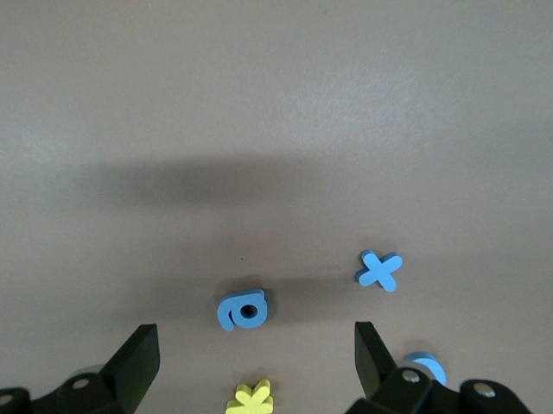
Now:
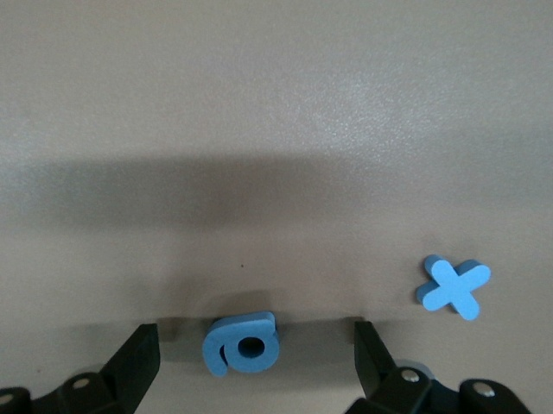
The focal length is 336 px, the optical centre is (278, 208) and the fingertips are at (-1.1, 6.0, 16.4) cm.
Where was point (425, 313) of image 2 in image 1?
[361, 288]
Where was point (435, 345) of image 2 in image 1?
[369, 308]
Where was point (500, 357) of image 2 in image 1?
[412, 316]
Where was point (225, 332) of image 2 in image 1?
[231, 302]
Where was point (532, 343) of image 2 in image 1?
[433, 306]
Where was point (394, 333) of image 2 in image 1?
[343, 301]
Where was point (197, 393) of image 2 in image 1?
[214, 343]
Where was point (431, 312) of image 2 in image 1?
[365, 287]
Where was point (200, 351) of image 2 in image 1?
[216, 315]
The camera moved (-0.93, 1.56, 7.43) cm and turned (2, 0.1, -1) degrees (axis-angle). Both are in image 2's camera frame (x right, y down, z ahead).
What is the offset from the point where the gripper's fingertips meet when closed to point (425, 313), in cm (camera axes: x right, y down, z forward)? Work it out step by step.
Match in image 1: (361, 288)
Lens distortion: small
Without the rotation = (361, 288) rotated by (-2, -0.1, 1) degrees = (360, 302)
Disparity in x = 360 − 425 = -65 px
Pixels from centre = 360 − 278 = 82 px
Depth = (focal length × move right − pixels from centre × move ahead) ÷ disparity = (336 × (-0.93) − 82 × 7.43) ÷ (-65) = (-312.48 − 609.26) ÷ (-65) = -921.74 ÷ (-65) = 14.2 cm
Right of the camera = (x − centre x) × depth ÷ focal length = (425 − 278) × 14.2 ÷ 336 = 6.2 cm
Down from the camera = (y − centre y) × depth ÷ focal length = (313 − 208) × 14.2 ÷ 336 = 4.4 cm
Offset = (right, down, depth) − fingertips = (6.2, 4.4, 14.2) − (-1.1, 6.0, 16.4) = (7.3, -1.6, -2.2) cm
Between the fingers? no
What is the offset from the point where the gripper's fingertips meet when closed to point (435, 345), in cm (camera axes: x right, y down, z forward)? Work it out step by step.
Match in image 1: (369, 308)
Lens distortion: small
Without the rotation = (369, 308) rotated by (-2, -0.1, 1) degrees = (368, 322)
Disparity in x = 368 − 435 = -67 px
Pixels from centre = 368 − 278 = 90 px
Depth = (focal length × move right − pixels from centre × move ahead) ÷ disparity = (336 × (-0.93) − 90 × 7.43) ÷ (-67) = (-312.48 − 668.7) ÷ (-67) = -981.18 ÷ (-67) = 14.6 cm
Right of the camera = (x − centre x) × depth ÷ focal length = (435 − 278) × 14.6 ÷ 336 = 6.8 cm
Down from the camera = (y − centre y) × depth ÷ focal length = (345 − 208) × 14.6 ÷ 336 = 6.0 cm
Offset = (right, down, depth) − fingertips = (6.8, 6.0, 14.6) − (-1.1, 6.0, 16.4) = (7.9, 0.0, -1.8) cm
Between the fingers? no
